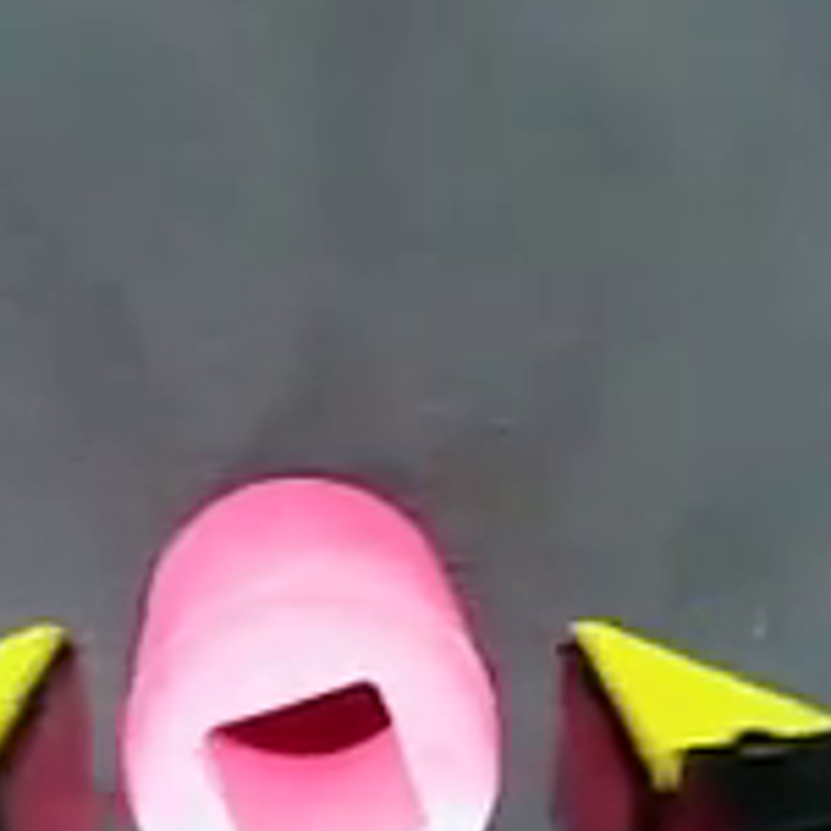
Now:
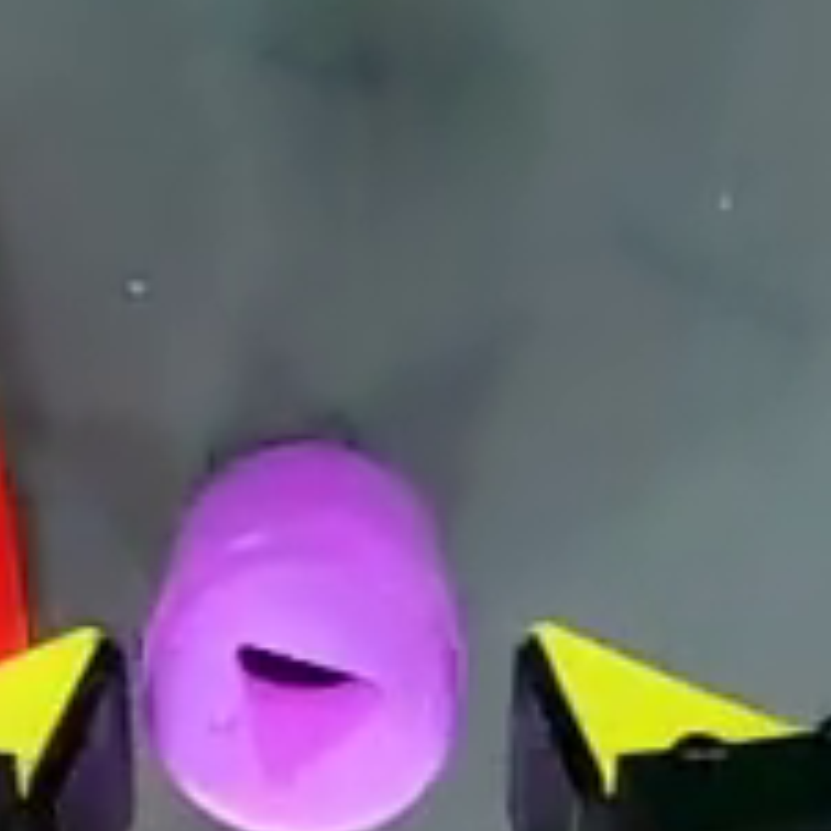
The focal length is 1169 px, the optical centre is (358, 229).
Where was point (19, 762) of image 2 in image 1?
on the gripper
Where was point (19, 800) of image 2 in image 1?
on the gripper
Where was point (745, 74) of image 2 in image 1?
out of view
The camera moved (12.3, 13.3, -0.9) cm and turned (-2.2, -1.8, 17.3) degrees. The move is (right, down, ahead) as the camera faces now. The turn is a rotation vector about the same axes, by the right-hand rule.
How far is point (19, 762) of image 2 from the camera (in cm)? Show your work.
Match in image 1: it moves with the camera, so can't triangulate
Depth ≈ 8.5 cm
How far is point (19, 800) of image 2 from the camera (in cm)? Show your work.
Match in image 1: it moves with the camera, so can't triangulate
Depth ≈ 7.9 cm
